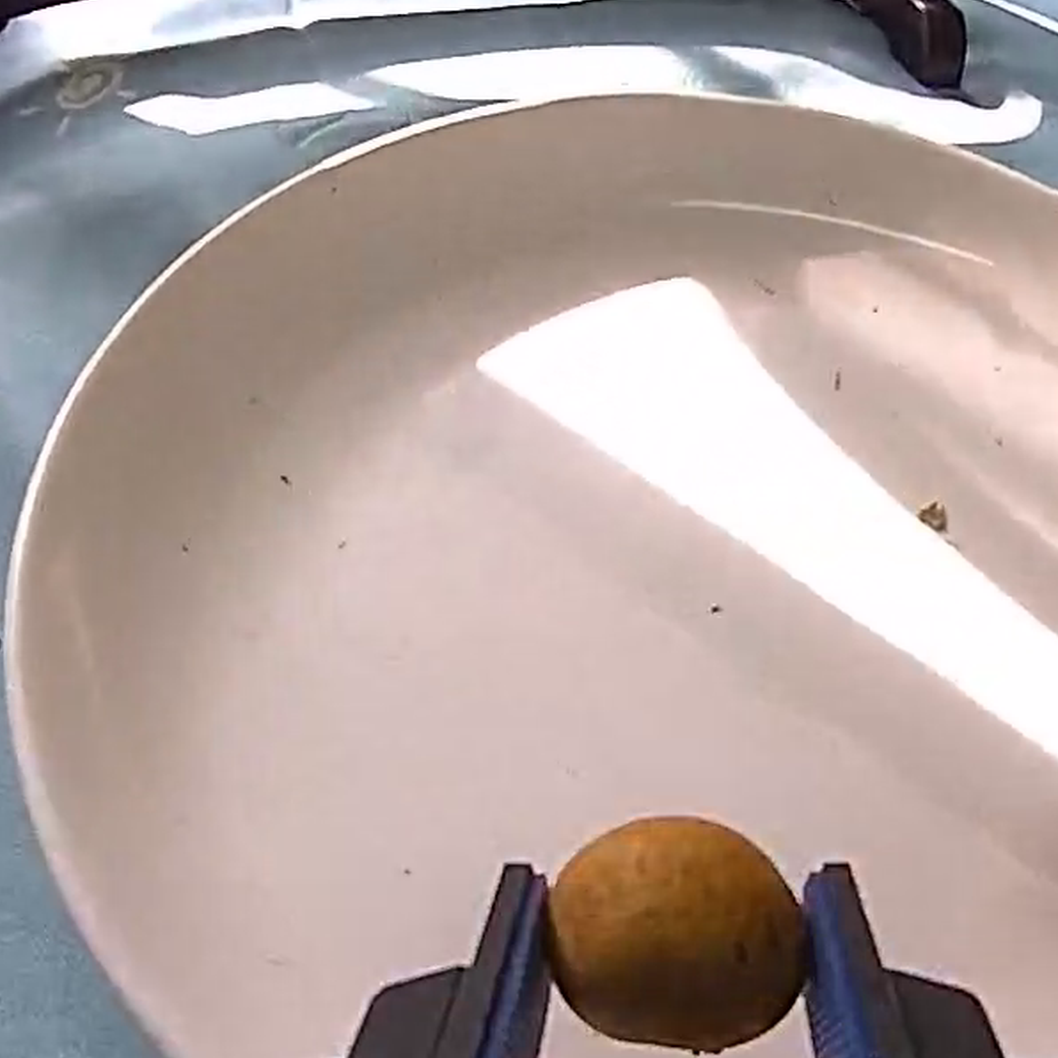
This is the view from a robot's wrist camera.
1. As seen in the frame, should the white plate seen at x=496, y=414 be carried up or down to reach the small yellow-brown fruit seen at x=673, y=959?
down
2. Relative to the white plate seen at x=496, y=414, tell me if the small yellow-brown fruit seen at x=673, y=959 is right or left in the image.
right
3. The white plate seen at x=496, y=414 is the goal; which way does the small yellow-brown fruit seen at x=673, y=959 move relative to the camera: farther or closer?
farther
